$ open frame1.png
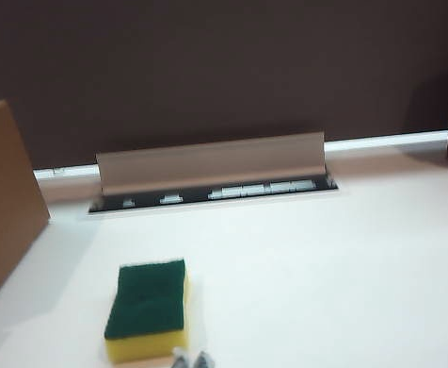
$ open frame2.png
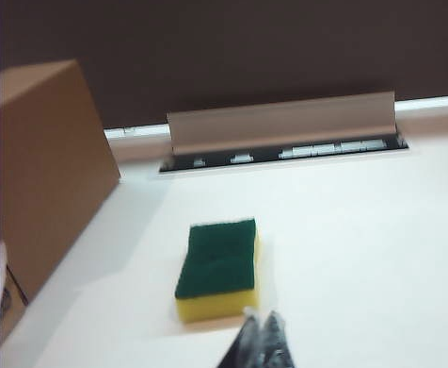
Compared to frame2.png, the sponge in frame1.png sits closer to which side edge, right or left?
left
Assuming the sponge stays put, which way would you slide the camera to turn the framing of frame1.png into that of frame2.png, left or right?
left
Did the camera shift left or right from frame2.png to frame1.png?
right
